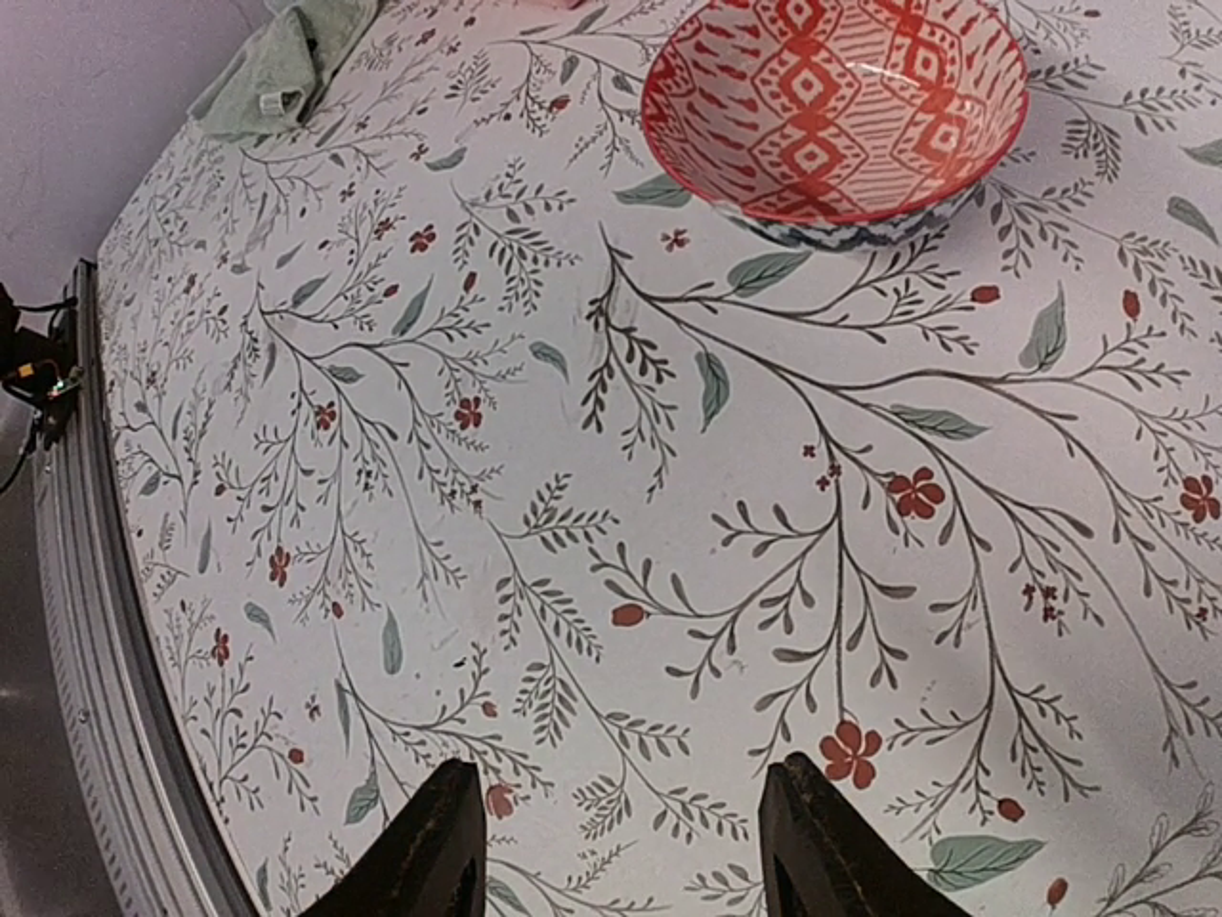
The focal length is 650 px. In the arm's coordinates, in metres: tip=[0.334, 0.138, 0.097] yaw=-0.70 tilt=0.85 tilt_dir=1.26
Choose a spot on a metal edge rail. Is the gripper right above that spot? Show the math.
Metal edge rail: at (167, 860)
Spot straight below the gripper: (747, 729)
Error right in the image: about -0.325 m
Error up in the image: about -0.111 m
Image right, in the arm's axes = (cos(yaw), sin(yaw)) = (cos(-0.70), sin(-0.70)) = (0.765, -0.644)
Image up, in the arm's axes = (-sin(yaw), cos(yaw)) = (0.644, 0.765)
Move = error right * image right + error up * image up = -0.325 * (0.765, -0.644) + (-0.111) * (0.644, 0.765) = (-0.320, 0.124) m
New position = tip + move = (0.334, 0.138) + (-0.320, 0.124) = (0.014, 0.262) m
Length of the move = sqrt((-0.320)^2 + 0.124^2) = 0.343 m
Lined up (within 0.02 m)? 0.343 >= 0.02, so no
